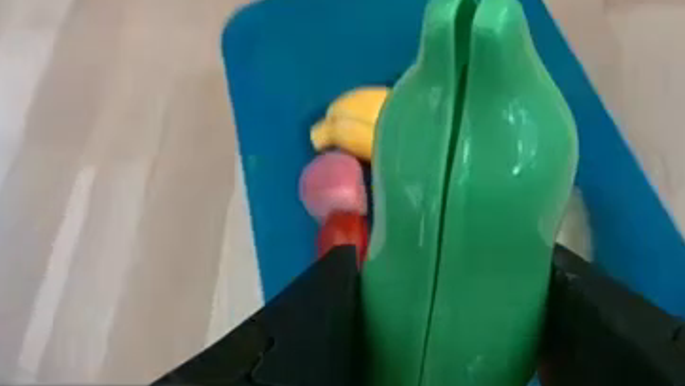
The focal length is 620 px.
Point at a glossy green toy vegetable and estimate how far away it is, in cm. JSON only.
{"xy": [475, 150], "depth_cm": 7.6}
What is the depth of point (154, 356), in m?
0.262
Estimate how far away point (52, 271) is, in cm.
29.7
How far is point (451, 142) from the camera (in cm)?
7.7
